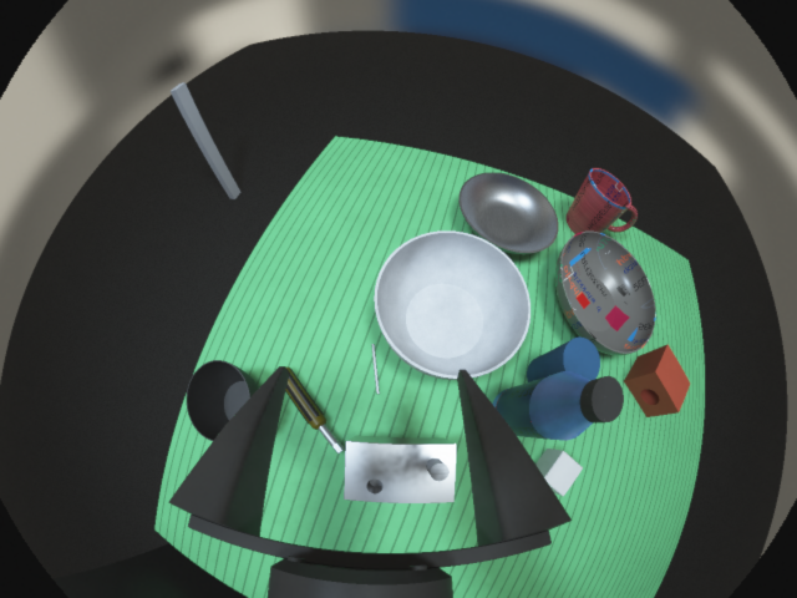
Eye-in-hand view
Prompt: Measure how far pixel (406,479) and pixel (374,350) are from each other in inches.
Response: about 5.7 inches

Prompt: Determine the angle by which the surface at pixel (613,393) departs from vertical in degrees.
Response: about 90 degrees

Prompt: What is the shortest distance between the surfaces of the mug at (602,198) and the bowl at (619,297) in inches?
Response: about 0.8 inches

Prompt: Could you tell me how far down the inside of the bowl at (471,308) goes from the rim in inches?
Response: about 2.5 inches

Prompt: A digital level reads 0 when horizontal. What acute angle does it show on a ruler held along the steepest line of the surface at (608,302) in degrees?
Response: about 2 degrees

